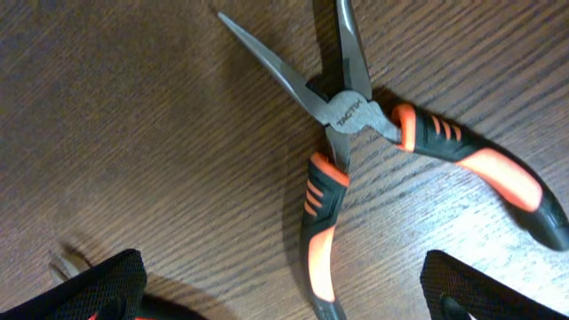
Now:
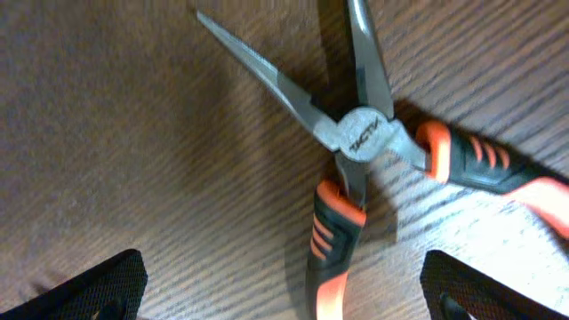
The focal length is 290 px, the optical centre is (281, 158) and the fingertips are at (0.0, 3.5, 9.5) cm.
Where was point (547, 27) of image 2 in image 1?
[491, 32]
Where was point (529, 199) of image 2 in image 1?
[477, 166]
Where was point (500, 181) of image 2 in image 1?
[454, 151]
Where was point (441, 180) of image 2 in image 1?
[408, 149]
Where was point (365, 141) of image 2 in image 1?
[349, 118]
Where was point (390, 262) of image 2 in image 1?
[371, 225]
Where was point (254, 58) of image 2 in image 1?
[263, 49]
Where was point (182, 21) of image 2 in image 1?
[204, 19]
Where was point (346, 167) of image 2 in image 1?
[333, 138]
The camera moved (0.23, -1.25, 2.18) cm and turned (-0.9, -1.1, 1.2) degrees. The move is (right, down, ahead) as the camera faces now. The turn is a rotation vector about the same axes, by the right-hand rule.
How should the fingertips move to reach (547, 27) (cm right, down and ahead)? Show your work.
Same point in image 1: (491, 32)
Lens distortion: small
With the camera's turn undone = (491, 32) rotated by (0.9, 1.1, -1.2) degrees = (498, 20)
Shift in x = 498 - 547 = -49 px
Pixels from centre = 498 - 281 = 217 px
Depth = (focal length * move right - pixels from centre * move ahead) / shift = (290 * 0.23 - 217 * 2.18) / (-49) = (66.7 - 473.06) / (-49) = -406.36 / (-49) = 8.3 cm
Right of the camera = (x - centre x) * depth / focal length = (547 - 281) * 8.3 / 290 = 7.6 cm
Down from the camera = (y - centre y) * depth / focal length = (27 - 158) * 8.3 / 290 = -3.7 cm
Offset = (right, down, depth) - fingertips = (7.6, -3.7, 8.3) - (0.0, 3.5, 9.5) = (7.6, -7.2, -1.2) cm
Between the fingers? no
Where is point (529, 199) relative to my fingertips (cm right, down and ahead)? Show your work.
Same point in image 1: (477, 166)
Lens distortion: small
With the camera's turn undone = (477, 166) rotated by (0.9, 1.1, -1.2) degrees = (485, 157)
Shift in x = 485 - 529 = -44 px
Pixels from centre = 485 - 281 = 204 px
Depth = (focal length * move right - pixels from centre * move ahead) / shift = (290 * 0.23 - 204 * 2.18) / (-44) = (66.7 - 444.72) / (-44) = -378.02 / (-44) = 8.6 cm
Right of the camera = (x - centre x) * depth / focal length = (529 - 281) * 8.6 / 290 = 7.4 cm
Down from the camera = (y - centre y) * depth / focal length = (199 - 158) * 8.6 / 290 = 1.2 cm
Offset = (right, down, depth) - fingertips = (7.4, 1.2, 8.6) - (0.0, 3.5, 9.5) = (7.4, -2.3, -0.9) cm
Between the fingers? no
